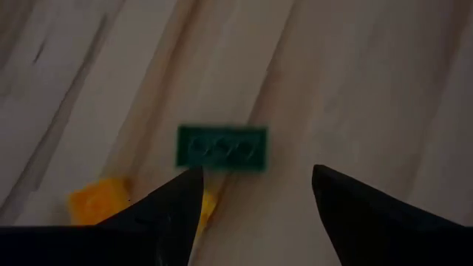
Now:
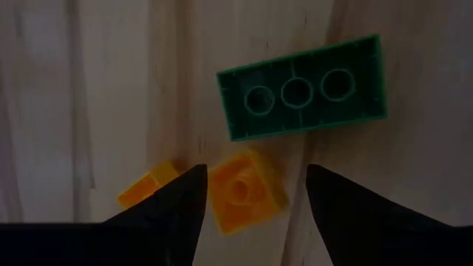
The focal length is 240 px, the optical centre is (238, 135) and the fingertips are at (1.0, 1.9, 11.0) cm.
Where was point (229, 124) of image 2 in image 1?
[177, 156]
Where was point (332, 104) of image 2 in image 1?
[240, 156]
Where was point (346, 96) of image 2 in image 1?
[248, 156]
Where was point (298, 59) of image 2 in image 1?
[226, 130]
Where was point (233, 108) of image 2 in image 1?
[182, 147]
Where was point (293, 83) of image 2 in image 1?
[221, 141]
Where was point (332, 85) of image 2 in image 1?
[242, 147]
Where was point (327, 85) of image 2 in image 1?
[239, 147]
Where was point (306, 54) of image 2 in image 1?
[230, 129]
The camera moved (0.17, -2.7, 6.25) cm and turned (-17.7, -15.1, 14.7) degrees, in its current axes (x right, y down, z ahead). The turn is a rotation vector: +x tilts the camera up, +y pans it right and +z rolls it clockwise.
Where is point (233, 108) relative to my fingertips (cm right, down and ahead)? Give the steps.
Same point in image 1: (182, 147)
Lens distortion: small
Without the rotation = (182, 147) rotated by (17.7, 15.1, -14.7) degrees = (241, 78)
Parallax in y = 78 - 108 = -30 px
Pixels from centre = 78 - 135 = -57 px
Depth = (focal length · move down - pixels from centre · move ahead) / parallax = (240 · (-2.7) - (-57) · 6.25) / (-30) = (-648 - (-356.25)) / (-30) = -291.75 / (-30) = 9.7 cm
Right of the camera = (x - centre x) · depth / focal length = (233 - 238) · 9.7 / 240 = -0.2 cm
Down from the camera = (y - centre y) · depth / focal length = (108 - 135) · 9.7 / 240 = -1.1 cm
From the fingertips = (right, down, depth) - fingertips = (-0.2, -1.1, 9.7) - (1.0, 1.9, 11.0) = (-1.2, -3.0, -1.3) cm
Would the fingertips close on that exact spot? no
